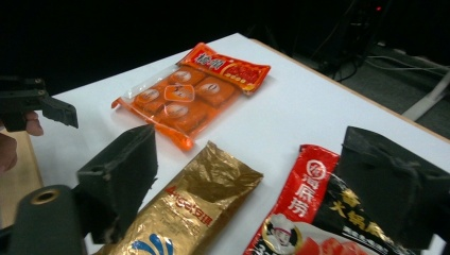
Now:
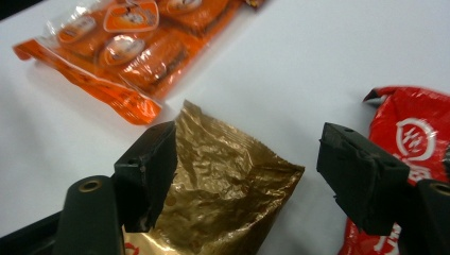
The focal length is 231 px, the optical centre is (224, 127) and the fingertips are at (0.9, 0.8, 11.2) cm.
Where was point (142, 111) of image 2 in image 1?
[185, 143]
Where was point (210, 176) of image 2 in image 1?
[219, 177]
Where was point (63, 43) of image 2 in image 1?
[140, 102]
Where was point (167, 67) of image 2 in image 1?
[198, 123]
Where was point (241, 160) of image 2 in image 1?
[234, 172]
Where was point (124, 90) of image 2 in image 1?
[175, 132]
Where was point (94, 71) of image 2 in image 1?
[157, 120]
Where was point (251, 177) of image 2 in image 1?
[238, 179]
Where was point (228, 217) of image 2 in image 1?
[227, 192]
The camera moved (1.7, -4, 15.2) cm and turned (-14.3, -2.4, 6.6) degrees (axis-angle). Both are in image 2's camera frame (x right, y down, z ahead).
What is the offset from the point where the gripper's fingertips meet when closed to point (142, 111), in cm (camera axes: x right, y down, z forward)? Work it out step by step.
Match in image 1: (185, 143)
Lens distortion: small
Corrected for the turn = (185, 143) rotated by (14.3, 2.4, -6.6) degrees = (193, 89)
Shift in x = 193 - 142 = 51 px
Pixels from centre = 193 - 224 = -31 px
Depth = (focal length * move right - pixels from centre * move ahead) / shift = (231 * 1.7 - (-31) * 15.2) / 51 = (392.7 - (-471.2)) / 51 = 863.9 / 51 = 16.9 cm
Right of the camera = (x - centre x) * depth / focal length = (142 - 224) * 16.9 / 231 = -6.0 cm
Down from the camera = (y - centre y) * depth / focal length = (111 - 127) * 16.9 / 231 = -1.2 cm
From the fingertips = (right, down, depth) - fingertips = (-6.0, -1.2, 16.9) - (0.9, 0.8, 11.2) = (-6.9, -2.0, 5.7) cm
Would the fingertips close on that exact spot? no
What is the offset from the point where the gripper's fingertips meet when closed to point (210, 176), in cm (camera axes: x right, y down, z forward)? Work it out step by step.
Match in image 1: (219, 177)
Lens distortion: small
Corrected for the turn = (219, 177) rotated by (14.3, 2.4, -6.6) degrees = (231, 118)
Shift in y = 118 - 176 = -58 px
Pixels from centre = 118 - 127 = -9 px
Depth = (focal length * move down - pixels from centre * move ahead) / shift = (231 * (-4) - (-9) * 15.2) / (-58) = (-924 - (-136.8)) / (-58) = -787.2 / (-58) = 13.6 cm
Right of the camera = (x - centre x) * depth / focal length = (210 - 224) * 13.6 / 231 = -0.8 cm
Down from the camera = (y - centre y) * depth / focal length = (176 - 127) * 13.6 / 231 = 2.9 cm
From the fingertips = (right, down, depth) - fingertips = (-0.8, 2.9, 13.6) - (0.9, 0.8, 11.2) = (-1.7, 2.1, 2.4) cm
Would the fingertips close on that exact spot? no
